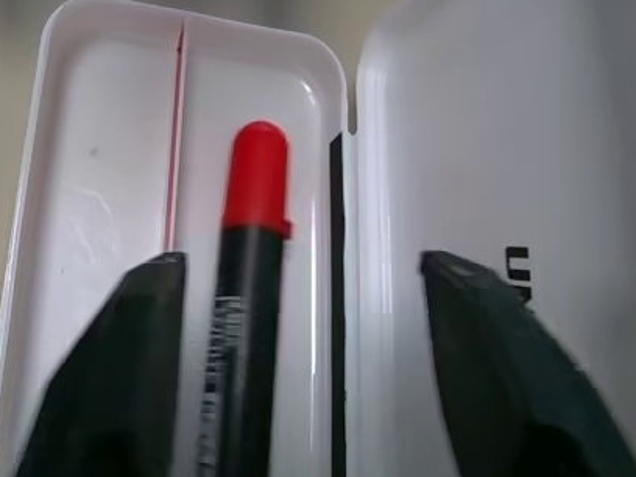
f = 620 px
camera depth of the black marker @ x=242, y=334:
15 cm
the white pencil case @ x=117, y=223 depth value:
16 cm
viewer distance to the surface at x=265, y=139:
17 cm
the surface at x=522, y=173 depth:
12 cm
direct distance the white pencil case @ x=117, y=223–the surface at x=532, y=415:
11 cm
3D dist the black marker @ x=242, y=334 to the surface at x=307, y=128:
7 cm
